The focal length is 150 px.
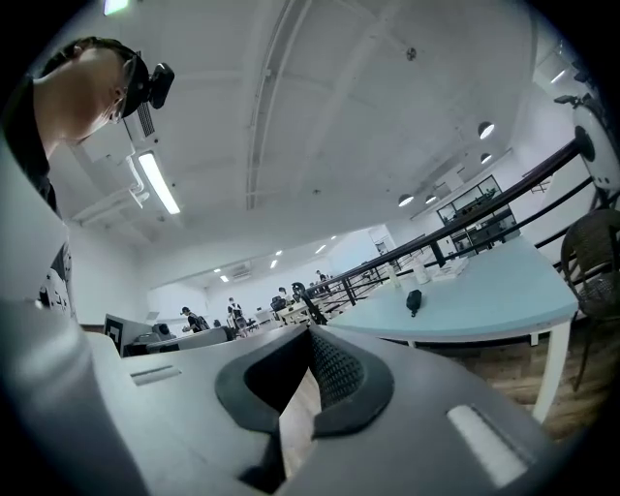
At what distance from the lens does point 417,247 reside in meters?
1.15

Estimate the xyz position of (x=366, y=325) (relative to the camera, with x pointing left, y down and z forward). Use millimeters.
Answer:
(-306, 394, 694)

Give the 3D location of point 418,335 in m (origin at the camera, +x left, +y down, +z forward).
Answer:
(-0.405, 0.313, 0.423)

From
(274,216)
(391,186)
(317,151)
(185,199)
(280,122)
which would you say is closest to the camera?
(280,122)

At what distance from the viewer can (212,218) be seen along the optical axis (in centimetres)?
320.1

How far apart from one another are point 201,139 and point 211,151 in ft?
0.91

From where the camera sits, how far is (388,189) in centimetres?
525.5

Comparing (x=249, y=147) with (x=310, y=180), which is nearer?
(x=249, y=147)

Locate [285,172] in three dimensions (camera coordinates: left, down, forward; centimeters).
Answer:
(56.2, -188.5, 323.4)

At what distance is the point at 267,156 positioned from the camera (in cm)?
260.6

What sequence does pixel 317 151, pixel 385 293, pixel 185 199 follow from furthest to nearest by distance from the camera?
pixel 317 151, pixel 185 199, pixel 385 293

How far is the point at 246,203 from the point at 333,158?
248.5 centimetres

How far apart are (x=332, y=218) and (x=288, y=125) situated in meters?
3.00

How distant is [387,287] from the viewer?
4.093ft

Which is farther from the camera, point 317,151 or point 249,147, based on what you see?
point 317,151

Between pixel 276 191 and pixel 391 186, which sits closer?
pixel 276 191

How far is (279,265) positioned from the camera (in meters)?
6.60

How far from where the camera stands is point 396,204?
20.558 feet

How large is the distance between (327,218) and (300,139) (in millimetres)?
2500

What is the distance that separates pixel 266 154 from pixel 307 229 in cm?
226.0

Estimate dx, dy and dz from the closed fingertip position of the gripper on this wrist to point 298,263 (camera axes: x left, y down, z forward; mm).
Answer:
(455, 490, 6672)

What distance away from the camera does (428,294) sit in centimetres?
65.5

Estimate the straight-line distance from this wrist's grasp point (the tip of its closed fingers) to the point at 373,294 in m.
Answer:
1.34

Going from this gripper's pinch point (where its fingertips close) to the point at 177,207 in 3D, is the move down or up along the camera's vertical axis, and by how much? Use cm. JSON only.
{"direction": "up", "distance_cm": 78.4}

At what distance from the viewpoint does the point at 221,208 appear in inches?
126.25

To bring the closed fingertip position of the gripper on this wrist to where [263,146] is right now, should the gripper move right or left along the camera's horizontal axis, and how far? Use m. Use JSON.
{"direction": "left", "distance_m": 0.779}

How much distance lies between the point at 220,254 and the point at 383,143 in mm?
5085
